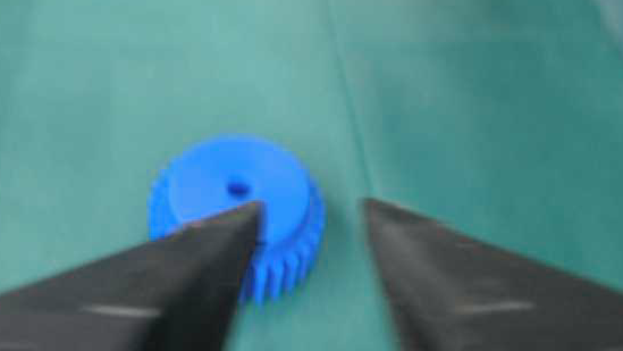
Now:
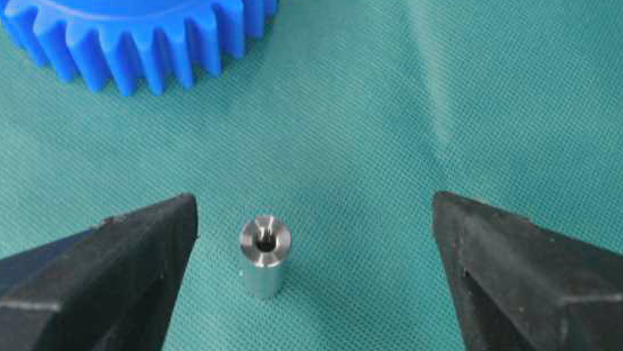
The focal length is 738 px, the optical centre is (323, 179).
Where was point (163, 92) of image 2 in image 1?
[245, 304]
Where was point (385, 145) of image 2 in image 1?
[371, 345]
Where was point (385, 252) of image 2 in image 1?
out of view
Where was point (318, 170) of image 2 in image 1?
out of view
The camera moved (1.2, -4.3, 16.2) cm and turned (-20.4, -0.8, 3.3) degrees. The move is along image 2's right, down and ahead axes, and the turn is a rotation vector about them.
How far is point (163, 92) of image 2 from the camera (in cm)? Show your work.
Same point in image 1: (245, 304)
Lens distortion: small
Without the rotation = (245, 304) rotated by (20.4, 0.8, -3.3) degrees = (255, 43)
Parallax in x = 255 − 163 = 92 px
Pixels from centre = 255 − 323 = -68 px
Depth = (focal length × move right − pixels from centre × move ahead) ÷ parallax = (738 × 1.2 − (-68) × 16.2) ÷ 92 = (885.6 − (-1101.6)) ÷ 92 = 1987.2 ÷ 92 = 21.6 cm
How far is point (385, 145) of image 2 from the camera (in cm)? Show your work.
Same point in image 1: (371, 345)
Lens distortion: small
Without the rotation = (371, 345) rotated by (20.4, 0.8, -3.3) degrees = (382, 76)
Parallax in y = 76 − 145 = -69 px
Pixels from centre = 76 − 179 = -103 px
Depth = (focal length × move down − pixels from centre × move ahead) ÷ parallax = (738 × (-4.3) − (-103) × 16.2) ÷ (-69) = (-3173.4 − (-1668.6)) ÷ (-69) = -1504.8 ÷ (-69) = 21.8 cm
